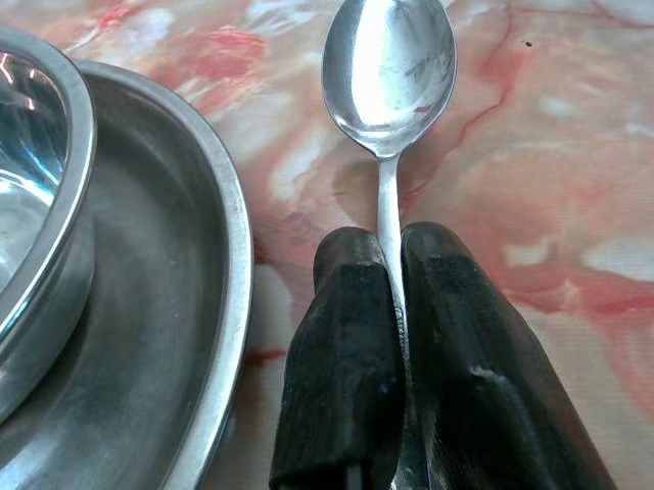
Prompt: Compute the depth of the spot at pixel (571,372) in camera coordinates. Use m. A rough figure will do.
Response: Approximately 0.10m.

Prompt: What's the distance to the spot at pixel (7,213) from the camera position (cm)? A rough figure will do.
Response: That's 13cm.

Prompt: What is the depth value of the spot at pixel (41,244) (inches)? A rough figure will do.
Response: Maybe 3in.

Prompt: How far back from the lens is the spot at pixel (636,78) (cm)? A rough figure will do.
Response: The camera is 17cm from the spot at pixel (636,78).

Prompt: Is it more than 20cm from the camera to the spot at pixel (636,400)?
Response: no

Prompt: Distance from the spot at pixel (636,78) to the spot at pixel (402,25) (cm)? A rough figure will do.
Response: The distance is about 11cm.

